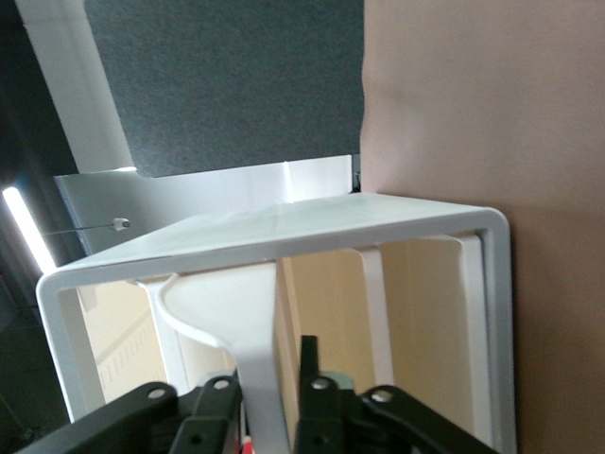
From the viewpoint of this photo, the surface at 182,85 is 2.398 m away.
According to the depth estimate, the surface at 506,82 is 0.219 m from the camera.
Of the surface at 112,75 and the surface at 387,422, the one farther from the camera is the surface at 112,75.
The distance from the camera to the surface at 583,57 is 0.164 m.
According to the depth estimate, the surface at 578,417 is 0.192 m from the camera.
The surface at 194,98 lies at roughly 2.441 m from the camera.
